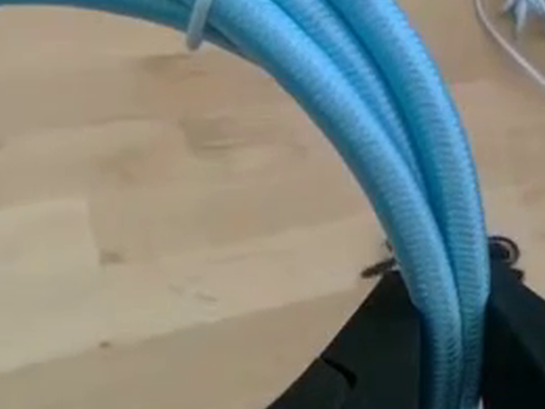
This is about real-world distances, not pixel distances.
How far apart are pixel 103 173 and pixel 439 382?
375 millimetres

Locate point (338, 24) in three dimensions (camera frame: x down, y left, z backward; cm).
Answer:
(-2.2, -0.8, -8.2)

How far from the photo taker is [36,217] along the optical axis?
0.423 metres

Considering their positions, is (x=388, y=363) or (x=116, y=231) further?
(x=116, y=231)

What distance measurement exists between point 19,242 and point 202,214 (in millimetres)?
104

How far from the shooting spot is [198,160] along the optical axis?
0.457 meters

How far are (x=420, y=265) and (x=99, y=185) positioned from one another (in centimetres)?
37.4

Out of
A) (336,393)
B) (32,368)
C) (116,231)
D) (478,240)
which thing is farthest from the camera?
(116,231)

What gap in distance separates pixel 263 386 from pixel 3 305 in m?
0.152

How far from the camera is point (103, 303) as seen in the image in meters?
0.413

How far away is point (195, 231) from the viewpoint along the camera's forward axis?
44.0 centimetres

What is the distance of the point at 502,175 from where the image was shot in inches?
19.86

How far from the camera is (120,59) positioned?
47.2 centimetres

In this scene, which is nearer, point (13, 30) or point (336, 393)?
point (336, 393)

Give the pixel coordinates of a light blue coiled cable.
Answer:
(126, 26)

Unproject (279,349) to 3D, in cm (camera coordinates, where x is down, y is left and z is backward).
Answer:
(8.8, -0.6, -42.4)

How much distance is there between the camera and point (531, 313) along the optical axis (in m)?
0.085

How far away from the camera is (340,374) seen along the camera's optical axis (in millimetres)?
72
